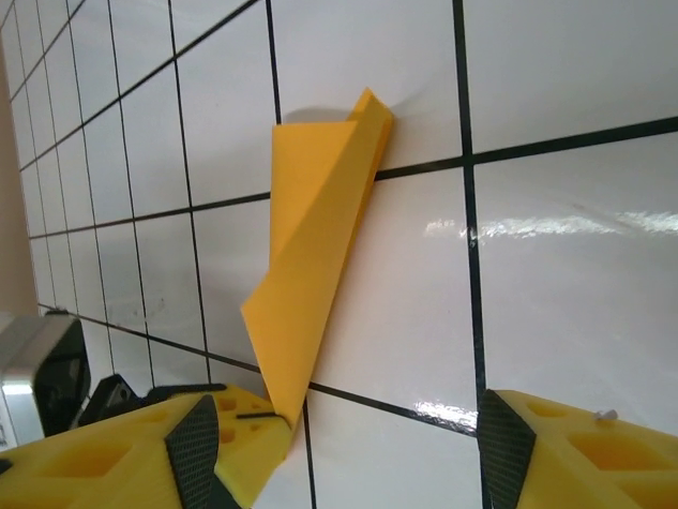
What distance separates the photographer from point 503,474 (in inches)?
3.05

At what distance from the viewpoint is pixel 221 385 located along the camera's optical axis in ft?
0.725

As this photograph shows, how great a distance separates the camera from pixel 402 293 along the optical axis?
174mm

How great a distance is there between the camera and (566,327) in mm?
132

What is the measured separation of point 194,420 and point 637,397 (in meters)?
0.121

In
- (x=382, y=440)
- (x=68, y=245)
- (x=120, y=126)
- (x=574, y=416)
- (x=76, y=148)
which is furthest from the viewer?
(x=68, y=245)

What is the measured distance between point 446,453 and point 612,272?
3.71 inches

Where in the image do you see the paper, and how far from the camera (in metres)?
(317, 243), 0.171 metres

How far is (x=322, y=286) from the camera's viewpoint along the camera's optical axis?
7.12 inches

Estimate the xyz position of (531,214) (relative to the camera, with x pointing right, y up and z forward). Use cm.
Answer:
(6.2, 1.3, 13.5)

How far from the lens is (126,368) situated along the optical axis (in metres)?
0.404

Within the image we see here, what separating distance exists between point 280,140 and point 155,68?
0.157 m

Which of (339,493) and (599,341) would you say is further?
(339,493)

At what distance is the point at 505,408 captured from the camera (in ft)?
0.256

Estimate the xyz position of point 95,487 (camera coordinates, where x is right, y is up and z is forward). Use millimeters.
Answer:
(-33, -32, 56)

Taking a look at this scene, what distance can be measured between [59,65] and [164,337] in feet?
1.069

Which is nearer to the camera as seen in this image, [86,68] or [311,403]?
[311,403]

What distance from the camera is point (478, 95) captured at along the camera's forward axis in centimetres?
14.3
